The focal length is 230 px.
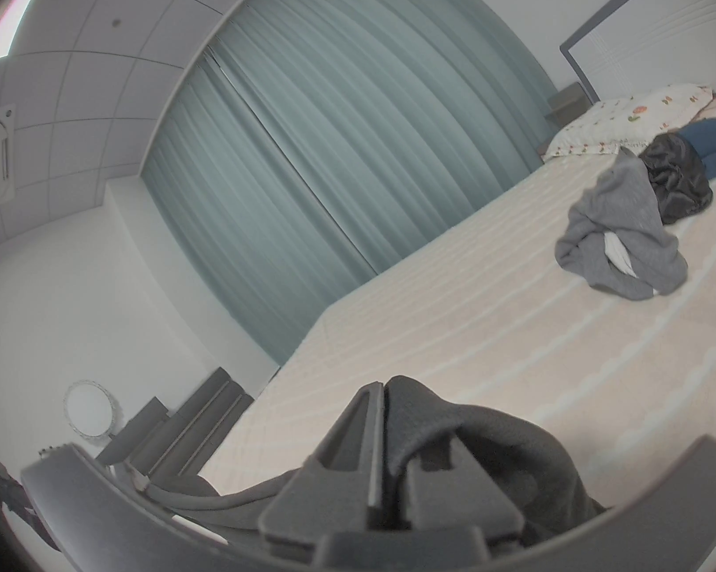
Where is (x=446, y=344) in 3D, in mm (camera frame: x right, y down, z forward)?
(159, 109, 395)

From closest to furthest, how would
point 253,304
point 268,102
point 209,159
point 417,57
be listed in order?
point 417,57 → point 268,102 → point 209,159 → point 253,304

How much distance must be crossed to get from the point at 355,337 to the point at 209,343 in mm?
1989

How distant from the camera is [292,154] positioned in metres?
1.401

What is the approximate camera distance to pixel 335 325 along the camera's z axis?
3.379 ft

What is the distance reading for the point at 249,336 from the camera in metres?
2.384

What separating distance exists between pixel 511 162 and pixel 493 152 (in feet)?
0.405

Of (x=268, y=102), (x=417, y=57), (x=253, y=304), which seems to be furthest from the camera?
(x=253, y=304)

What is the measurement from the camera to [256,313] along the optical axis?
7.144ft

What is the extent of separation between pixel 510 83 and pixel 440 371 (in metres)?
1.640

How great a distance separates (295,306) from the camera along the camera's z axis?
6.446ft

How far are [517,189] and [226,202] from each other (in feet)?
6.752

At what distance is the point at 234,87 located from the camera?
1.280 metres

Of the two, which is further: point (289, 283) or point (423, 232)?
point (289, 283)

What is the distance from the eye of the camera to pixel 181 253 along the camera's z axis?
214.4cm

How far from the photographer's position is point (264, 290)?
199.8cm

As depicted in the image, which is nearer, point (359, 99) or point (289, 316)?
point (359, 99)

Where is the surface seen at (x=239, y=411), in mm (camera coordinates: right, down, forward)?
(-1136, 1192, 1925)

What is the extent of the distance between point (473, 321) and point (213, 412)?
2.290m

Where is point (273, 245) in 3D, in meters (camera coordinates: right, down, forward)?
(-0.678, -0.315, 1.758)

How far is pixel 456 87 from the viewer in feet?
3.098

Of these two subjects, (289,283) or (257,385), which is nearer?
(289,283)

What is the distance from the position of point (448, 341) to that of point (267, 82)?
193.4 centimetres
